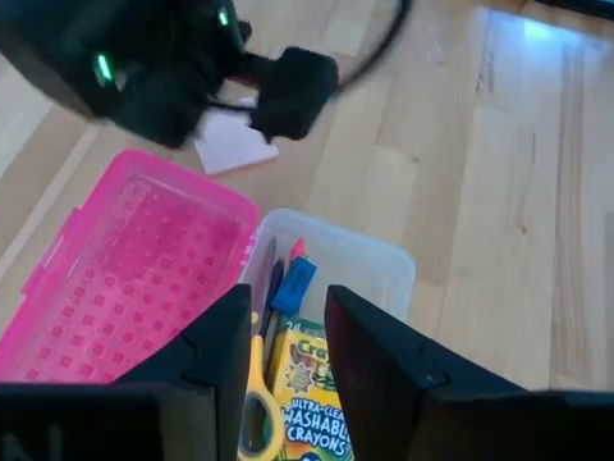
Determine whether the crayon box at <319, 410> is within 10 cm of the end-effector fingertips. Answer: No.
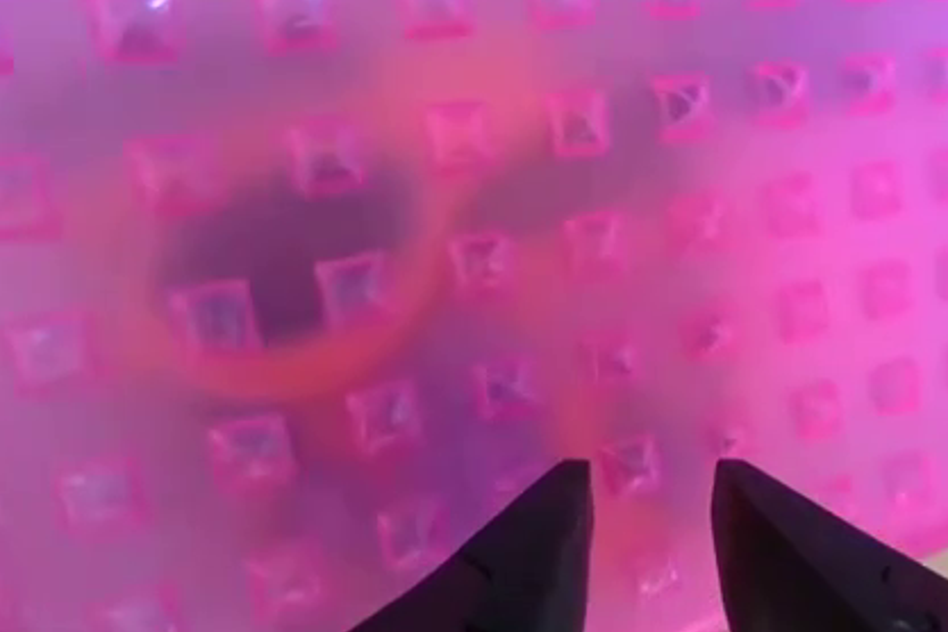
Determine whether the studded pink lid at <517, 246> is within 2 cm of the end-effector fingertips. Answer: No.
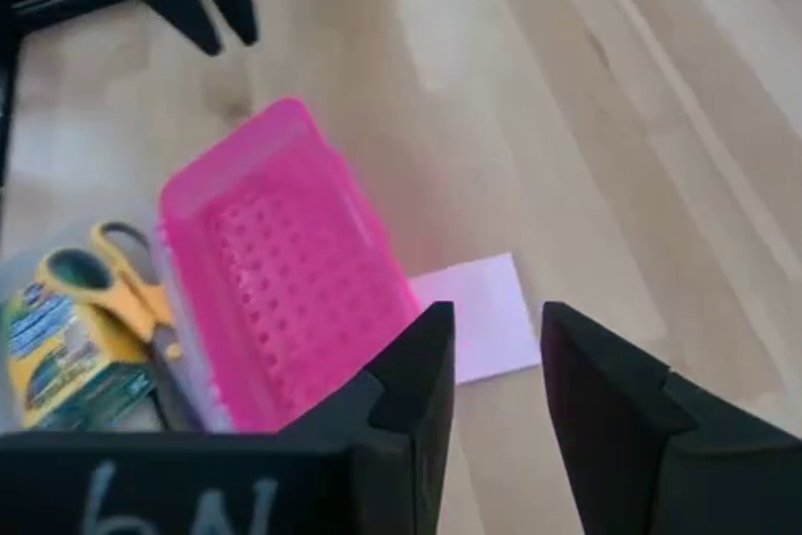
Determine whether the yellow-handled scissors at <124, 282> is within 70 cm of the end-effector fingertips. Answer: Yes.
